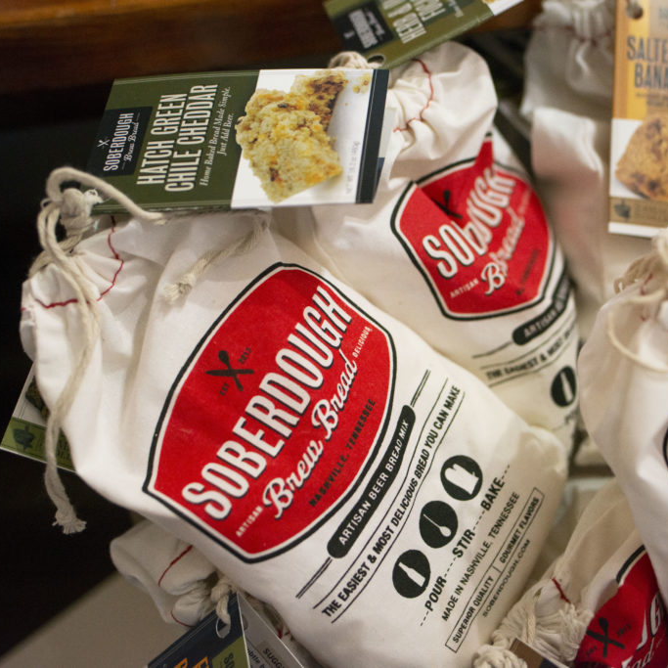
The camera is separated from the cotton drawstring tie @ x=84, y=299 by 31.9 centimetres.
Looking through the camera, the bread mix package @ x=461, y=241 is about 40.5 centimetres away.
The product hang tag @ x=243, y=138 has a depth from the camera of 34.1 centimetres.
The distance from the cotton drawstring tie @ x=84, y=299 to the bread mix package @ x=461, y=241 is 17.2 centimetres.
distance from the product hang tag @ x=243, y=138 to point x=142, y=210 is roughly 5.1 centimetres
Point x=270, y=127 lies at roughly 34.2 centimetres from the camera.
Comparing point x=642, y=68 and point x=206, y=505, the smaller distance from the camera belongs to point x=206, y=505.
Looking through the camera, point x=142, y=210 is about 32.3 centimetres away.
